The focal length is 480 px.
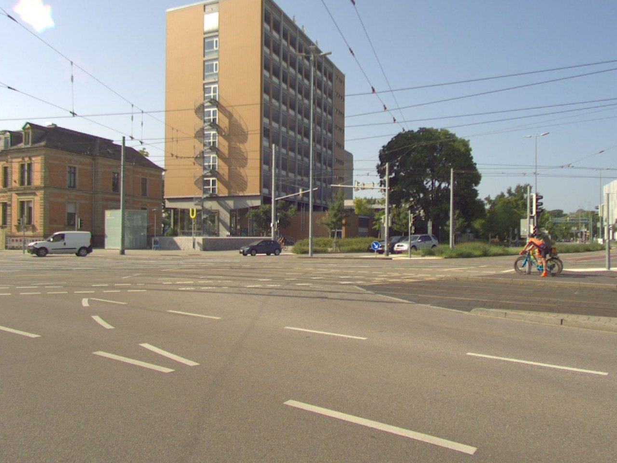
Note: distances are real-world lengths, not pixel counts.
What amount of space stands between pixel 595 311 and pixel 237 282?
34.5 ft

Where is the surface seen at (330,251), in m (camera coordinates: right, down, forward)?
(2.36, 2.13, 53.02)

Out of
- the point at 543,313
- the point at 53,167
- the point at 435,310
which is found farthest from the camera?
the point at 53,167

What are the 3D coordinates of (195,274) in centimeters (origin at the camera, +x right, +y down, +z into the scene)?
(-466, 174, 1955)

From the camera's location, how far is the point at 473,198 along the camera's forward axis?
78405mm

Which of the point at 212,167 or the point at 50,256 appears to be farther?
the point at 212,167

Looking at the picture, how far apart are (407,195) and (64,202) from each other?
168ft

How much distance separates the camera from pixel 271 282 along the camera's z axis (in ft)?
55.4

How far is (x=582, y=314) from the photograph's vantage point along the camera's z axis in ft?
33.7

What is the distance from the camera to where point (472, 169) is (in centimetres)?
7896

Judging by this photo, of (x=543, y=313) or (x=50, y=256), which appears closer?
(x=543, y=313)

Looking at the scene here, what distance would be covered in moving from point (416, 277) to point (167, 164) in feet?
218

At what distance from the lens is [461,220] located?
68789mm

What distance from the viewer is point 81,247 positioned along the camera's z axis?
34863 mm

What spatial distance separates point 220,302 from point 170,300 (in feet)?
4.04

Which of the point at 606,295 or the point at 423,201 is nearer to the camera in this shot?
the point at 606,295

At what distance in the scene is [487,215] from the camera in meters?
80.9

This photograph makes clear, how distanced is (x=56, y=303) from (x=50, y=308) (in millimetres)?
819

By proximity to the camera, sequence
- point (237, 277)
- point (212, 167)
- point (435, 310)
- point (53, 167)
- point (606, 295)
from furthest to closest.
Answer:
point (212, 167) → point (53, 167) → point (237, 277) → point (606, 295) → point (435, 310)

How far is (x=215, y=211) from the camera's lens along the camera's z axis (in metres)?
75.2

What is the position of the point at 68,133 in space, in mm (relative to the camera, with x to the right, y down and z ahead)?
(-29407, -11735, 57262)

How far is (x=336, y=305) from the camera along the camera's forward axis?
11146 mm

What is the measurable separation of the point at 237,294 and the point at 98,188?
5037 cm
